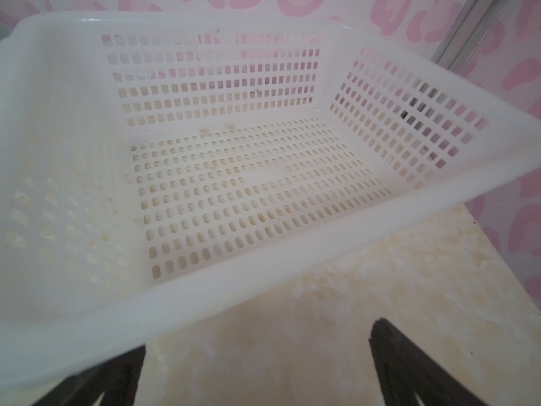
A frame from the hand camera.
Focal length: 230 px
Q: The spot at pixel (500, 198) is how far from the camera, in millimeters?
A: approximately 305mm
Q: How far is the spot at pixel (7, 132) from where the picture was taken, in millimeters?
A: approximately 98mm
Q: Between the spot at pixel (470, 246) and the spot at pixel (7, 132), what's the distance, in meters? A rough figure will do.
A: approximately 0.36m
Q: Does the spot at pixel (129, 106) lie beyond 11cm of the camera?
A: yes
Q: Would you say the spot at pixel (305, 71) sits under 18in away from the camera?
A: yes
